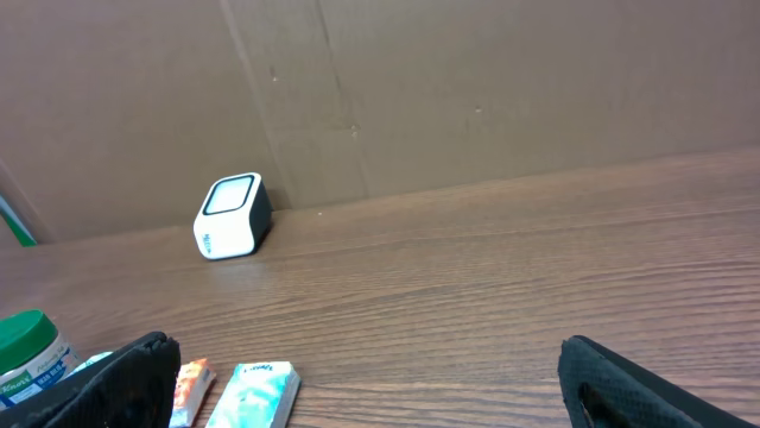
In the approach direction, what's the distance between the fingertips and the green round lid?
6.6 in

Which direction and how far sideways to align the fingertips with the green round lid?
left: 11.1 in

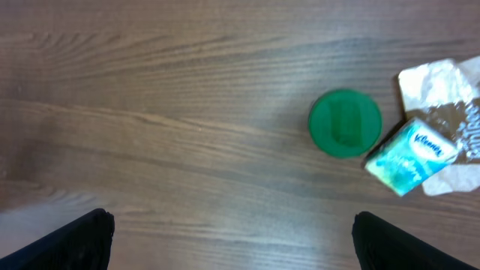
In the approach direction, what's the distance between the fingertips and the teal packet?
6.0 in

Which direction and how far sideways to align the fingertips with the teal packet?
right: 7.3 in

